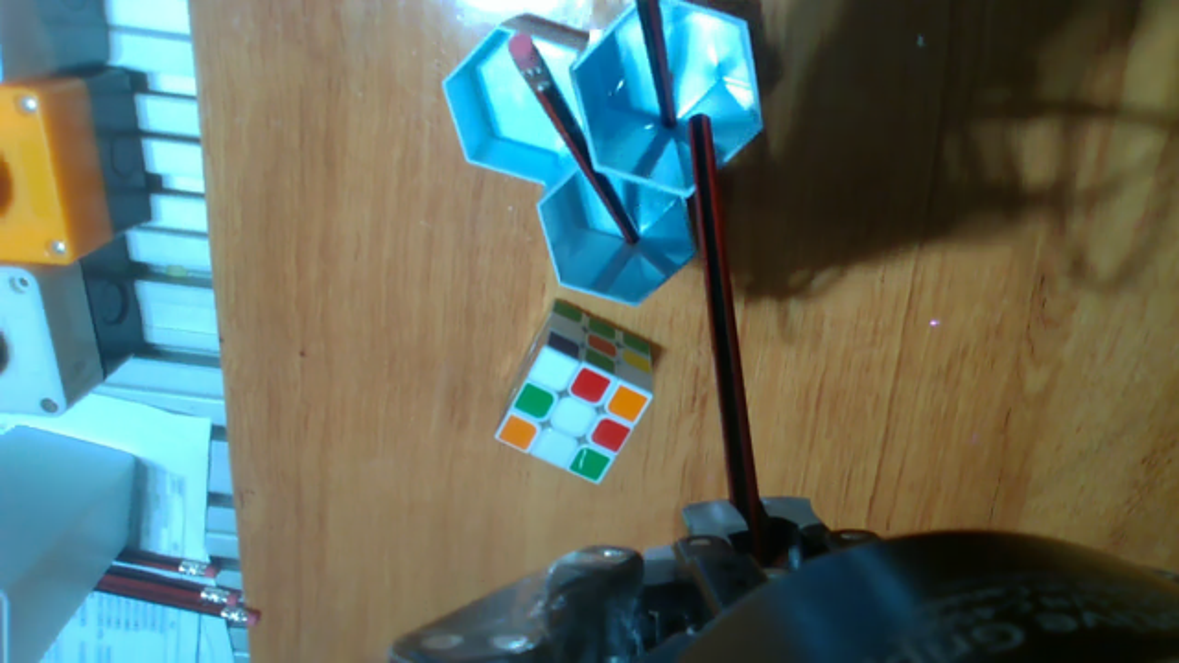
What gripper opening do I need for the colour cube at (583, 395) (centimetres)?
5.8 cm.
